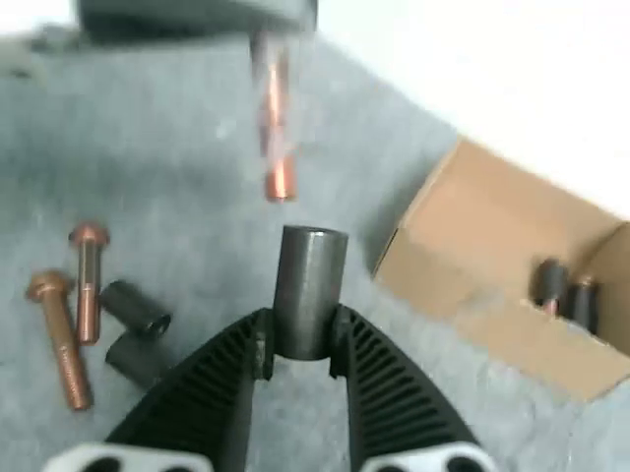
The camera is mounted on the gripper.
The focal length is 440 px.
farther one between the spot at pixel [306, 366] and the spot at pixel [555, 280] = The spot at pixel [555, 280]
the spot at pixel [555, 280] to the spot at pixel [535, 99] straight line = 19.9 centimeters
depth at the spot at pixel [86, 398] = 19.6 centimeters
the spot at pixel [497, 456] range from camera = 23.0 centimeters
nearer of the spot at pixel [84, 346] and the spot at pixel [386, 303] = The spot at pixel [84, 346]
distance the spot at pixel [306, 366] to the spot at pixel [497, 456] = 10.9 centimeters
